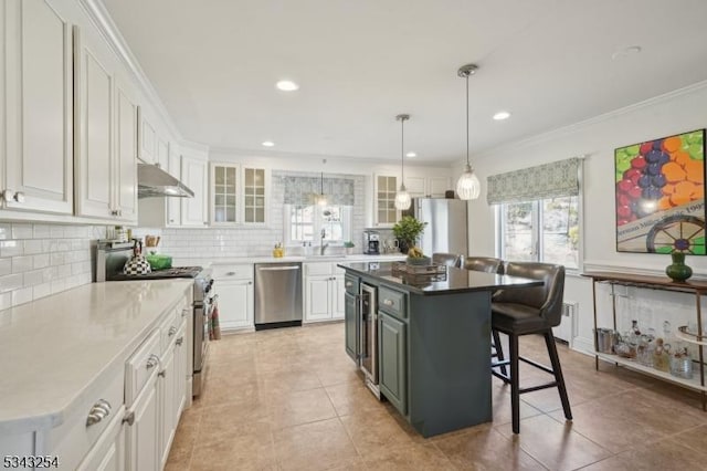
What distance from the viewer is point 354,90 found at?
9.09 feet

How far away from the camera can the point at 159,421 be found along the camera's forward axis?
157cm

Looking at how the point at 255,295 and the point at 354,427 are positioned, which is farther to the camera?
the point at 255,295

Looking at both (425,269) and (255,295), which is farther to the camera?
(255,295)

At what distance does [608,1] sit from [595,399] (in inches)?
104

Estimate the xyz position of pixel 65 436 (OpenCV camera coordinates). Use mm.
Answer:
(-645, 449, 751)

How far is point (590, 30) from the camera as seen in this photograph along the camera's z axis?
197 cm

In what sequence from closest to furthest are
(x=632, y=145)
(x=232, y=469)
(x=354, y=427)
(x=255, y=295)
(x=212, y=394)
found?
(x=232, y=469) → (x=354, y=427) → (x=212, y=394) → (x=632, y=145) → (x=255, y=295)

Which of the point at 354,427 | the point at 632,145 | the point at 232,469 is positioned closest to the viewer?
the point at 232,469

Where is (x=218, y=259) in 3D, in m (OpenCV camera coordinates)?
(-1.80, 0.32, 4.47)

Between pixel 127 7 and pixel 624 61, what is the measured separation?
123 inches

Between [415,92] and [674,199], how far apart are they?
2.40 m

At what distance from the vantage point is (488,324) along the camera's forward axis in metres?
2.16

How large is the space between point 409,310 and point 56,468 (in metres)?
1.64

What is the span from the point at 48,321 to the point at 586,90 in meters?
3.82

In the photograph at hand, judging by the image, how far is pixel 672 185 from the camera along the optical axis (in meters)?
2.89

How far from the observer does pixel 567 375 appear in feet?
9.84

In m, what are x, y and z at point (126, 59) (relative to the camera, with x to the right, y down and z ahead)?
(-1.47, -1.14, 2.17)

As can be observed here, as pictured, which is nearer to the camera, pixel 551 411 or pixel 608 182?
pixel 551 411

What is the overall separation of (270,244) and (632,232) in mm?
4334

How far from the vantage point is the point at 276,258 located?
184 inches

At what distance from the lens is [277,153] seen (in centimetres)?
488

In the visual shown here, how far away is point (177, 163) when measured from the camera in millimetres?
4039
